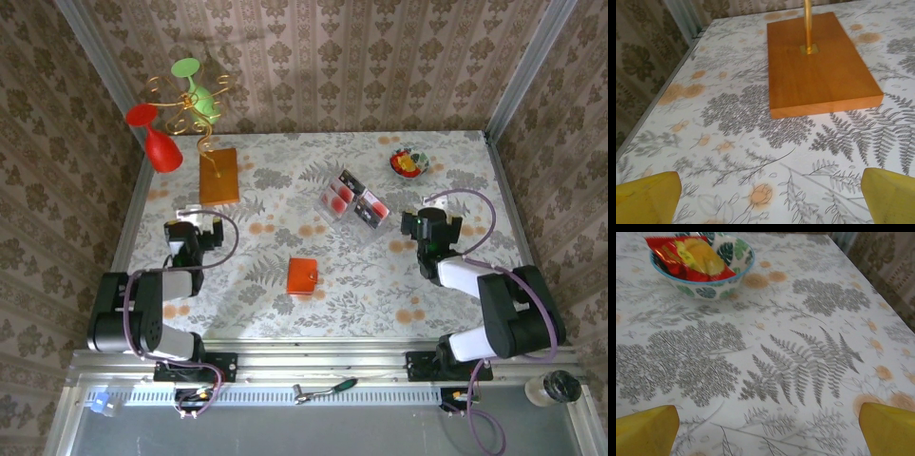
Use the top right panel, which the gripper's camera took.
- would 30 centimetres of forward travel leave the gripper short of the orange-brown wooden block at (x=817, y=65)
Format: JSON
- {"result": false}
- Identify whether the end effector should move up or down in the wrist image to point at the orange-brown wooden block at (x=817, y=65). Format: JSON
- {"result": "up"}
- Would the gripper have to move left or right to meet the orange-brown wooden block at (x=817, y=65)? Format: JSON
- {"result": "right"}
